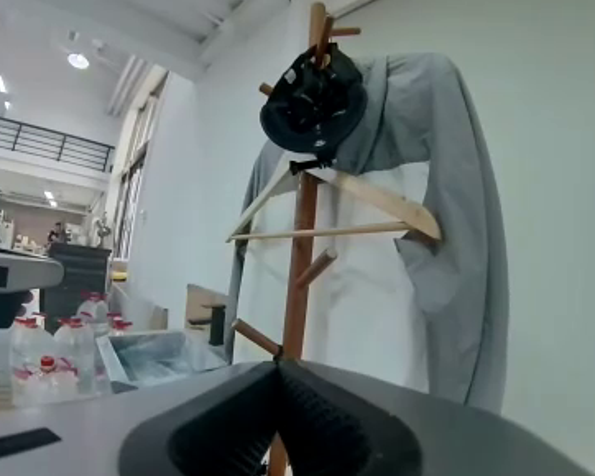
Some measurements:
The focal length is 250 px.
measured depth of the spot at pixel <275, 17> (m): 1.28
camera-to-spot at pixel <114, 77> distance (m): 4.61
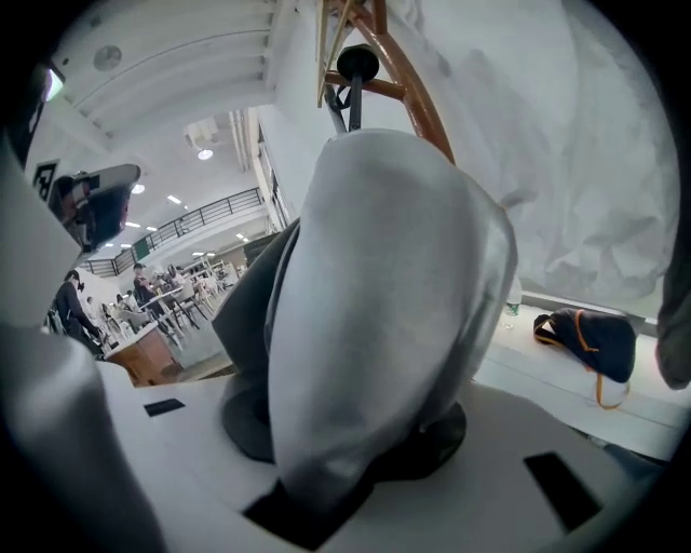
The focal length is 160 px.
measured depth of the spot at pixel <297, 162> (m): 1.48
camera-to-spot at pixel <310, 150> distance (m): 1.15
